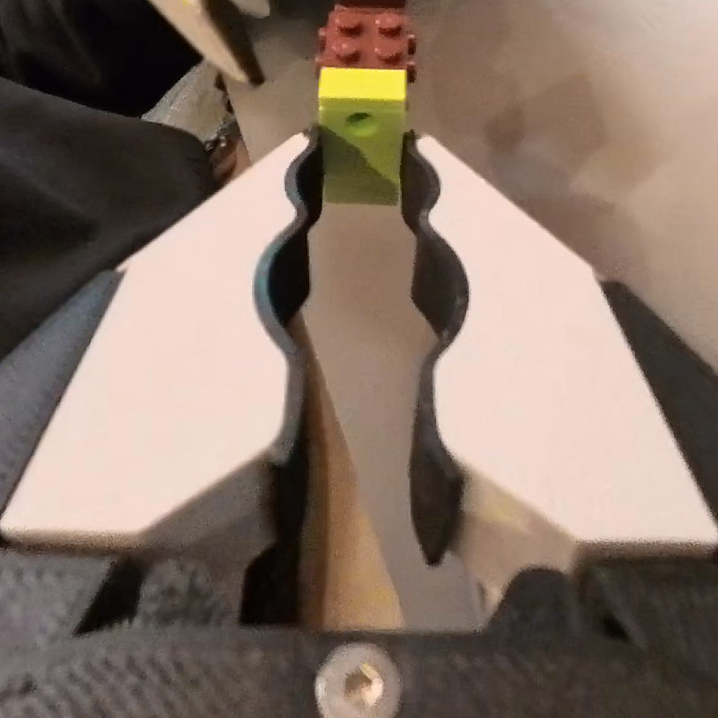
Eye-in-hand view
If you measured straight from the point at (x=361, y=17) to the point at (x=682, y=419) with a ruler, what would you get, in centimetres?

9.5

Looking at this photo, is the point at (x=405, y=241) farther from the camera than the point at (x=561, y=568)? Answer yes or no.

yes

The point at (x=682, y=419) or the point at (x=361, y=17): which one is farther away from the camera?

point at (x=361, y=17)

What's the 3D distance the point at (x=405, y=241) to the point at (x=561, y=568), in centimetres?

16.4

